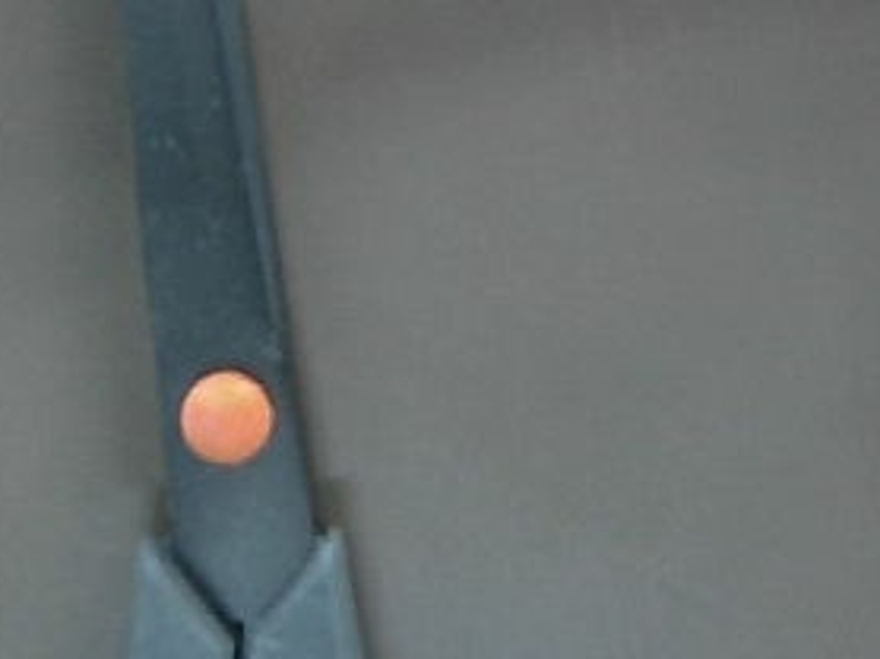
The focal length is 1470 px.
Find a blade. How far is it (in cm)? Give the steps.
Pixel: (242, 518)
Opposite edges: (137, 142), (257, 129)
Size in the image = √((257 - 137)² + (142 - 129)²) = 121 px
True size ≈ 1.3 cm
Depth = focal length · true size / size in the image = 1470 · 1.3 / 121 = 15.8 cm
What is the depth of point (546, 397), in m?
0.17
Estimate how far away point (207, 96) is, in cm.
16.0
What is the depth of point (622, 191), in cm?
16.4
